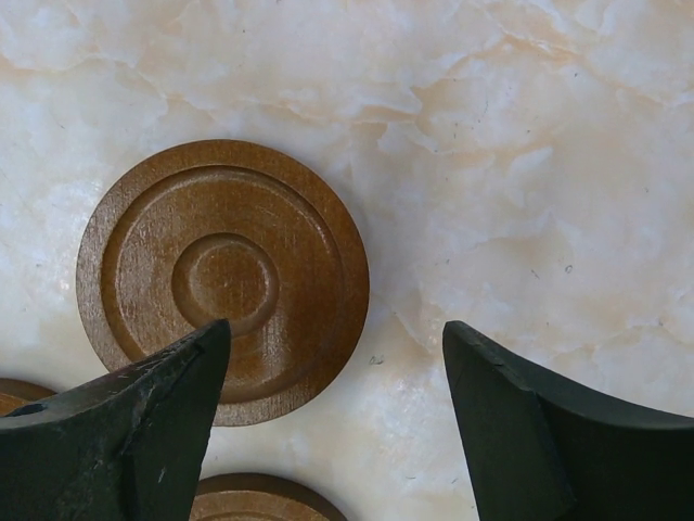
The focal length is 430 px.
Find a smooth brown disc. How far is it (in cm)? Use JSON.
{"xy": [222, 228], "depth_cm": 16.0}
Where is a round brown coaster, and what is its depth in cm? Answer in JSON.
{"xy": [17, 393], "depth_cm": 16.4}
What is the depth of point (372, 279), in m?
0.17
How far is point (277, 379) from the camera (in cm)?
16.7
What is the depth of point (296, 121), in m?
0.17
